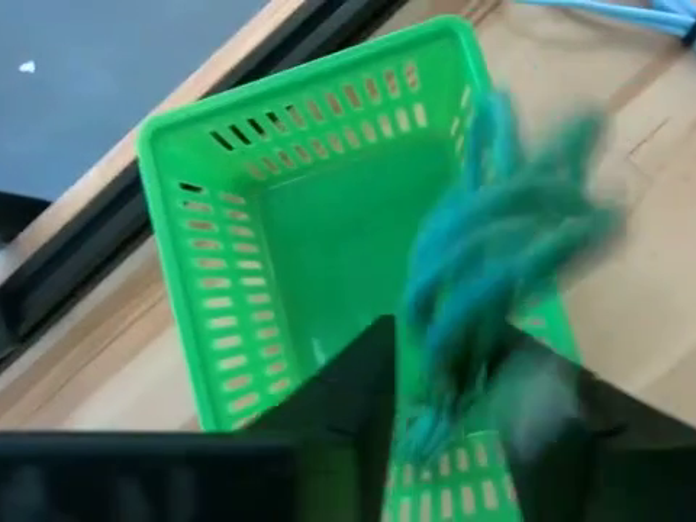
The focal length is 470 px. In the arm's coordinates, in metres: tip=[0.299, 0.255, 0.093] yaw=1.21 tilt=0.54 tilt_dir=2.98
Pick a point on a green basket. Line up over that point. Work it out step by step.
Green basket: at (299, 168)
Spot straight below the gripper: (441, 347)
Error right in the picture ≈ -0.061 m
Error up in the picture ≈ 0.076 m
Picture right, in the arm's axes = (cos(yaw), sin(yaw)) = (cos(1.21), sin(1.21)) = (0.353, 0.936)
Picture up, in the arm's axes = (-sin(yaw), cos(yaw)) = (-0.936, 0.353)
Move = error right · picture right + error up · picture up = -0.061 · (0.353, 0.936) + 0.076 · (-0.936, 0.353) = (-0.093, -0.030) m
New position = tip + move = (0.299, 0.255) + (-0.093, -0.030) = (0.206, 0.225) m
Distance to move = √((-0.093)² + (-0.030)²) = 0.098 m
Lined up to begin with (within 0.02 m)? 0.098 ≥ 0.02, so no
